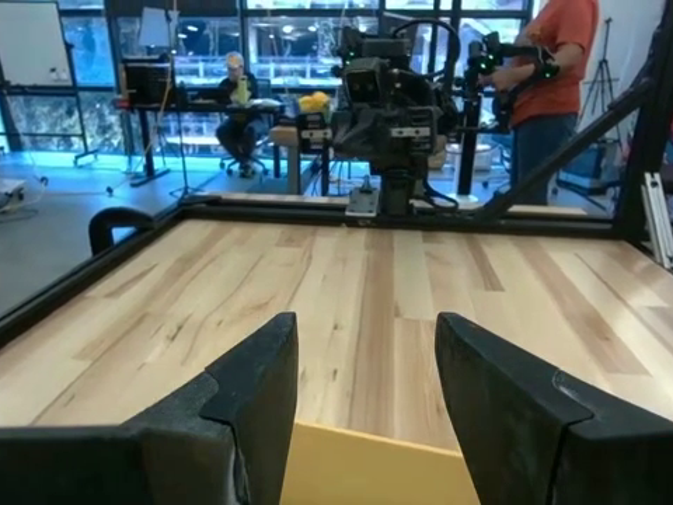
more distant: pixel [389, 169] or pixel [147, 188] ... pixel [147, 188]
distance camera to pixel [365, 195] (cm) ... 82.3
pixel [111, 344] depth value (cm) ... 42.4
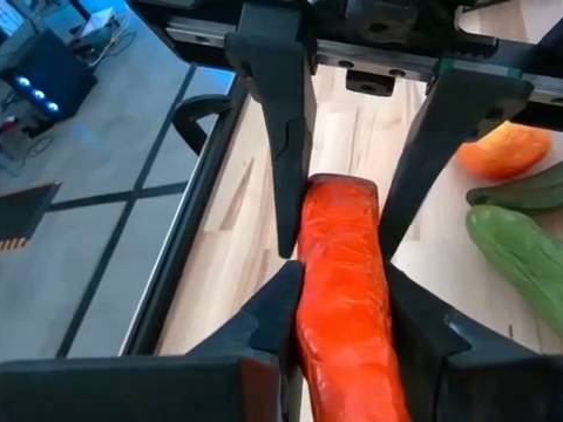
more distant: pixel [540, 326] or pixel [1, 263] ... pixel [1, 263]
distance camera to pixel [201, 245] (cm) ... 43.1
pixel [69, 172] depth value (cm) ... 270.4
